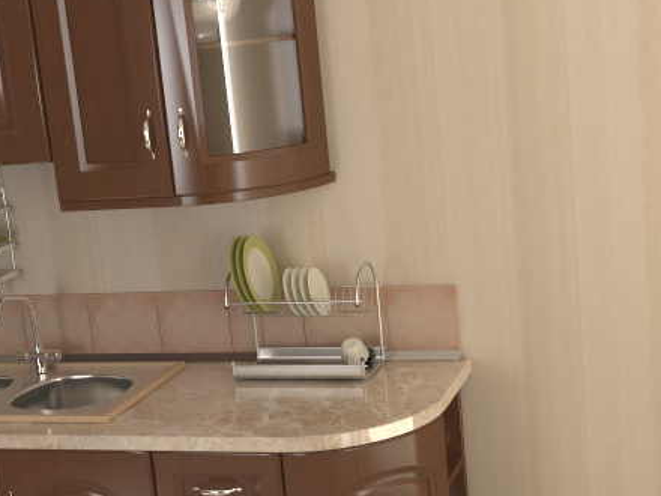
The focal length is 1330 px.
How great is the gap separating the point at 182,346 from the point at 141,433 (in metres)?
0.60

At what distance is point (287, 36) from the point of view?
123 inches

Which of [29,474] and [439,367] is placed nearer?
[29,474]

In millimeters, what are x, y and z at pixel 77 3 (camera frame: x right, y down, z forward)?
(-579, -557, 3086)

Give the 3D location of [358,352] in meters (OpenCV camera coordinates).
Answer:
(0.07, 0.26, 3.25)

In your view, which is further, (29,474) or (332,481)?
(29,474)

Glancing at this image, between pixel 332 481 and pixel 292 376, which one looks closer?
pixel 332 481

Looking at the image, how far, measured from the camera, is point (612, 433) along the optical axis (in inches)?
127

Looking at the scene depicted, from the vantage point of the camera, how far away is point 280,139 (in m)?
3.13

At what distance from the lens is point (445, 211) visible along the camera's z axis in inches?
127

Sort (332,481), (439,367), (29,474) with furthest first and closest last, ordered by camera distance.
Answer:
1. (439,367)
2. (29,474)
3. (332,481)

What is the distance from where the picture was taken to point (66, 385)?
11.3ft

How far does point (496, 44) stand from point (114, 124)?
906 millimetres

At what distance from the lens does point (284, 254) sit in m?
3.38

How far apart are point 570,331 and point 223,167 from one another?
3.01 feet

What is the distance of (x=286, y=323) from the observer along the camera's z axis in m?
3.41

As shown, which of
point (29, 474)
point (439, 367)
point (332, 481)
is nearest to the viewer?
point (332, 481)

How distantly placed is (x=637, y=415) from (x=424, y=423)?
0.61m

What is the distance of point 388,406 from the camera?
9.70ft

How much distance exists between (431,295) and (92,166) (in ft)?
2.87

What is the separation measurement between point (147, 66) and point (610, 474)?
148cm

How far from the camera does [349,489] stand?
2.84 metres

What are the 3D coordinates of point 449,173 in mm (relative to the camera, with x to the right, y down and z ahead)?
(287, -178, 3209)
